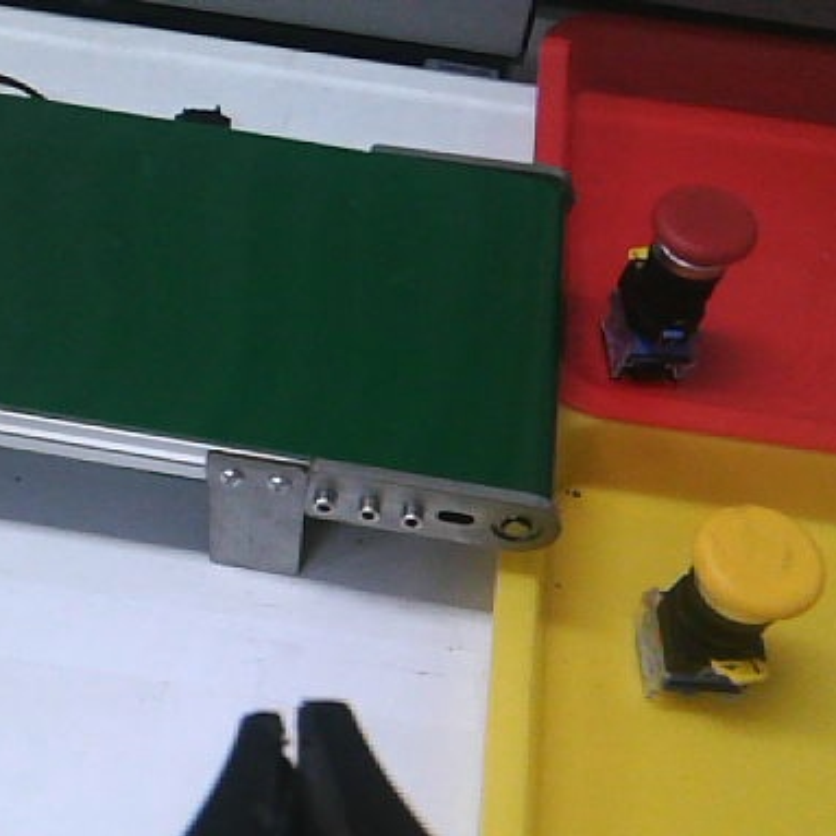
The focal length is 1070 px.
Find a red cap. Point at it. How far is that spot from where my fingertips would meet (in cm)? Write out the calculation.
Where the fingertips would meet: at (312, 793), depth ≈ 11.7 cm
Red cap: at (708, 228), depth ≈ 39.1 cm
Forward = object depth - fingertip depth = 39.1 - 11.7 = 27.4 cm
Right of the fingertips ≈ 15.0 cm
Down from the fingertips ≈ -13.0 cm
Distance = √(forward² + right² + down²) = √(27.4² + 15.0² + (-13.0)²) = 33.8 cm
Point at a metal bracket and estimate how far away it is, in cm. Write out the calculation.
Position in the image: (256, 492)
Edges: (211, 509), (302, 517)
Size in the image = √((302 - 211)² + (517 - 509)²) = 91 px
Real size ≈ 3.2 cm
Distance = focal length × real size / size in the image = 1070 × 3.2 / 91 = 37.6 cm
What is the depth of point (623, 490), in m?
0.420
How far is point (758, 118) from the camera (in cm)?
54.7
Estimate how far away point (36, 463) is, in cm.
42.2
